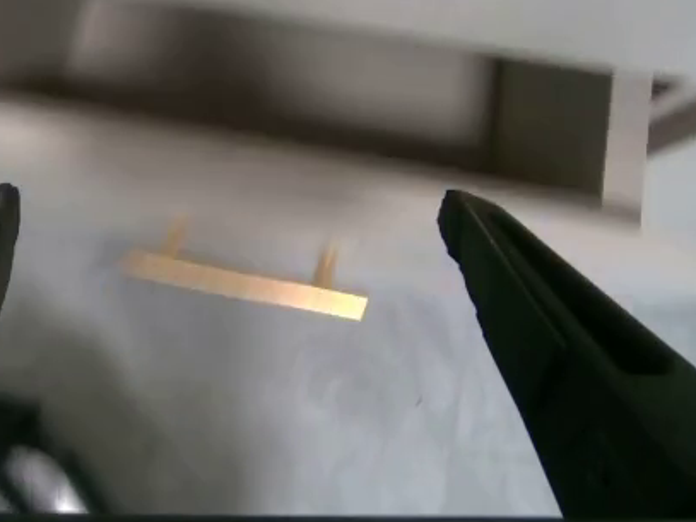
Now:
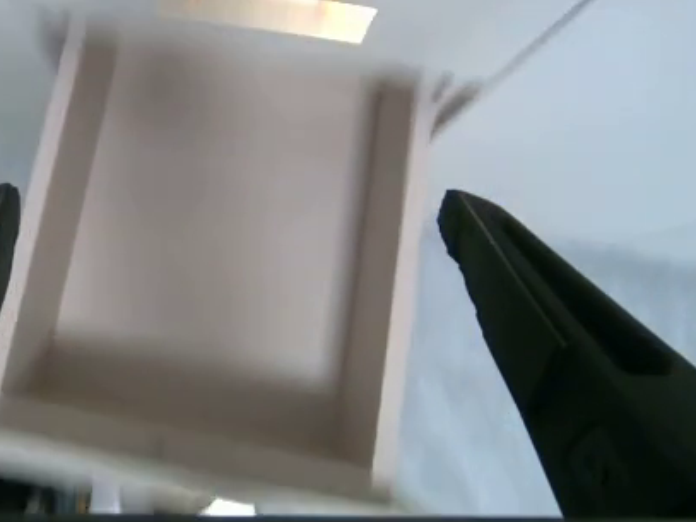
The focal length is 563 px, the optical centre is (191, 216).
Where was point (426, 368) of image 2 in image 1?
[510, 466]
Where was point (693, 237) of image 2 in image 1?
out of view
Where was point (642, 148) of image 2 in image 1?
out of view
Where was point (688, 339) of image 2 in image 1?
out of view
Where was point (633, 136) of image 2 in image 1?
out of view
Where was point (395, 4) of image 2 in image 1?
out of view
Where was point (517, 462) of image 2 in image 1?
out of view
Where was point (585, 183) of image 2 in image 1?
out of view
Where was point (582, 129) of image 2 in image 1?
out of view
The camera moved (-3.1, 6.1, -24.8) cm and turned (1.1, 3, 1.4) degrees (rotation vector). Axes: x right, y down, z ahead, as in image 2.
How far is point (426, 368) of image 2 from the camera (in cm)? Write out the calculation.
In image 1: (510, 466)
Lens distortion: small
Without the rotation = (510, 466) rotated by (-1.1, -3, -1.4) degrees = (481, 464)
Disparity in y = 464 - 368 = 96 px
Pixels from centre = 464 - 216 = 248 px
Depth = (focal length × move down - pixels from centre × move ahead) / disparity = (563 × 6.1 - 248 × (-24.8)) / 96 = (3434.3 - (-6150.4)) / 96 = 9584.7 / 96 = 99.8 cm
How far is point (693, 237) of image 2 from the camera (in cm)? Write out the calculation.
In image 1: out of view, so can't triangulate
Depth by eye ≈ 87.1 cm
